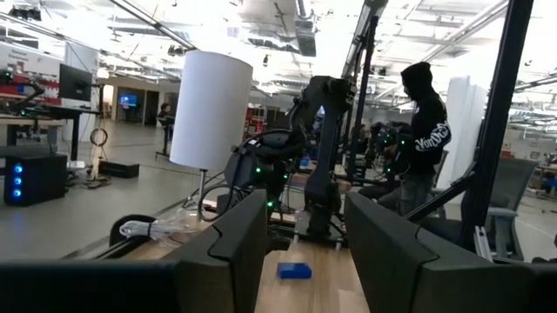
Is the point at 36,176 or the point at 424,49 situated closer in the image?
the point at 36,176

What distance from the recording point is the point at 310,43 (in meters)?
4.521

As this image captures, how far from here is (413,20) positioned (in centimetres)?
373.9

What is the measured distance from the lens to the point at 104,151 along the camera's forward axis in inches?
174.99

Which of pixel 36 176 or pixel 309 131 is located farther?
pixel 36 176

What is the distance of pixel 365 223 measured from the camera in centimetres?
8.4

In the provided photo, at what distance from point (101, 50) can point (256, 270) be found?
5.992m

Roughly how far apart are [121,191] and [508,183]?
4.021m

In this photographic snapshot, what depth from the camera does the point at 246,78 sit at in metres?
0.622

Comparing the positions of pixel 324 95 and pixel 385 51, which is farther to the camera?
pixel 385 51

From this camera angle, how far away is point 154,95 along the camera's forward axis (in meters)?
5.371

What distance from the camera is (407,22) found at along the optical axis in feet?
12.476

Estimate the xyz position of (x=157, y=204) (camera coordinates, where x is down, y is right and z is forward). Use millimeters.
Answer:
(543, -1445, 3320)

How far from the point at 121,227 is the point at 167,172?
4469 mm

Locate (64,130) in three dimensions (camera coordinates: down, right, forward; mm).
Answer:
(-368, -2837, 3674)

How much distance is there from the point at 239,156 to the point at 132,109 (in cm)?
555.6

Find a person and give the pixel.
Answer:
[422, 139]

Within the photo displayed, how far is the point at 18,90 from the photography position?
10.478ft
